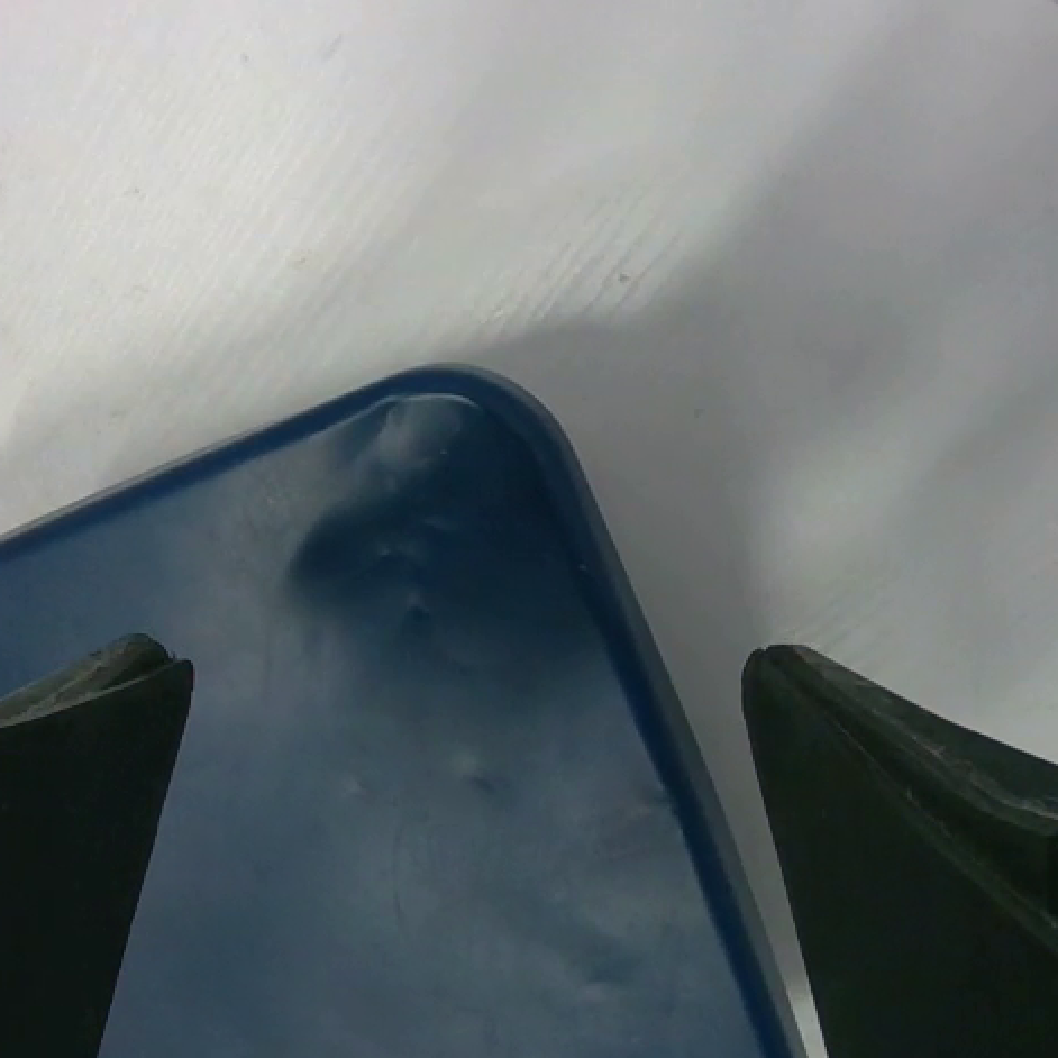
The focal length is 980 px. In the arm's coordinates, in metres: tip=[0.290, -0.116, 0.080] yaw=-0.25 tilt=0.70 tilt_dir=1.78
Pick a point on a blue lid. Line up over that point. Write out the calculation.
Blue lid: at (443, 904)
Where the gripper would land: (496, 623)
Gap right in the image ~ -0.009 m
Gap up in the image ~ -0.055 m
Image right, in the arm's axes = (cos(yaw), sin(yaw)) = (cos(-0.25), sin(-0.25)) = (0.969, -0.247)
Image up, in the arm's axes = (-sin(yaw), cos(yaw)) = (0.247, 0.969)
Move = gap right * image right + gap up * image up = -0.009 * (0.969, -0.247) + (-0.055) * (0.247, 0.969) = (-0.022, -0.051) m
New position = tip + move = (0.290, -0.116) + (-0.022, -0.051) = (0.268, -0.167) m
Distance to move = sqrt((-0.022)**2 + (-0.051)**2) = 0.056 m
Lined up already (within 0.02 m)? 0.056 >= 0.02, so no
